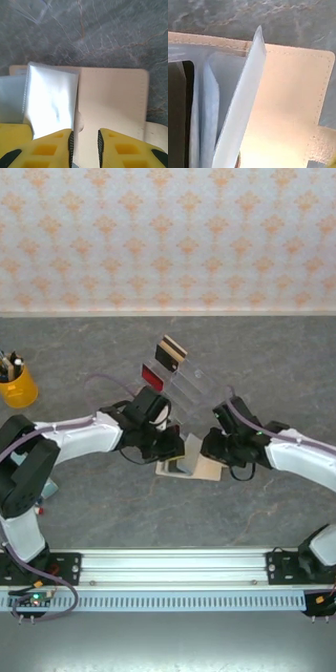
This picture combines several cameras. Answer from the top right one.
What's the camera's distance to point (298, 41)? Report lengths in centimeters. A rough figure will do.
Maybe 17 cm.

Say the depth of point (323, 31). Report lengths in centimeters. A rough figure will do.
It's about 18 cm away.

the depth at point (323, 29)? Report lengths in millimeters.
It's roughly 180 mm from the lens.

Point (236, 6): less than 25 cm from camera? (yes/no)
Yes

